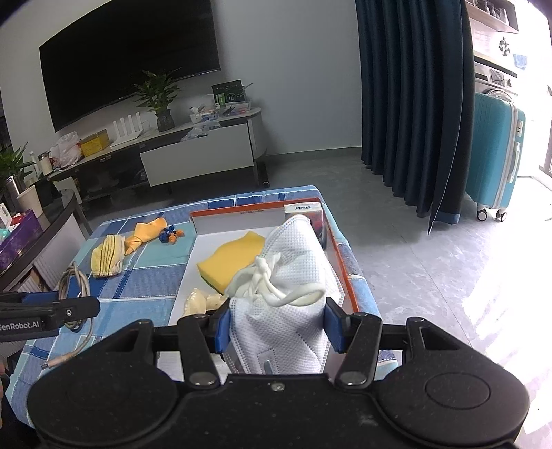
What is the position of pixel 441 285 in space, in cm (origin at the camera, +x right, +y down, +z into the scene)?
(58.2, 15.1, 76.9)

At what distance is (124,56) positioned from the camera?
1.111m

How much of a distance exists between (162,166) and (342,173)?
108.9 cm

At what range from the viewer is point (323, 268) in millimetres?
133

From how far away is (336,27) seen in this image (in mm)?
1199

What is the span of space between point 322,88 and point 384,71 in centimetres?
48.8

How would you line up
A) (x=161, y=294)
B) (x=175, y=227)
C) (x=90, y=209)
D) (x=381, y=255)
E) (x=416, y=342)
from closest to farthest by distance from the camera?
1. (x=416, y=342)
2. (x=161, y=294)
3. (x=175, y=227)
4. (x=381, y=255)
5. (x=90, y=209)

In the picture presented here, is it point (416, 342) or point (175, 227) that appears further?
point (175, 227)

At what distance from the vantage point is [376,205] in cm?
122.9

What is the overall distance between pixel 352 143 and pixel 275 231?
1840mm

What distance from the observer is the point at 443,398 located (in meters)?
0.042

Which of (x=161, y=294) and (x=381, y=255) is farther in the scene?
(x=381, y=255)

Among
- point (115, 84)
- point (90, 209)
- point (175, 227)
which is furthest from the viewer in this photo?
point (90, 209)

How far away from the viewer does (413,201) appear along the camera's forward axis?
1154 mm

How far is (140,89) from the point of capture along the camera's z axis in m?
1.169

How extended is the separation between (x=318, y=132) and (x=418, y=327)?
1.811m

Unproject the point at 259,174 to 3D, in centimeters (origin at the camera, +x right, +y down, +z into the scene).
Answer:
(-11.6, -43.8, 161.8)

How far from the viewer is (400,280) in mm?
821

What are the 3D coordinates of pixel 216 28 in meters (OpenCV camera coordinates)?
(-0.385, -1.358, 1.175)

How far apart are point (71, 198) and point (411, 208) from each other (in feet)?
4.855

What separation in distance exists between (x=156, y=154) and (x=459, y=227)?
1.576 m

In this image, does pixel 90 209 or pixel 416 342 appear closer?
pixel 416 342

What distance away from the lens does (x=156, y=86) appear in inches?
46.29
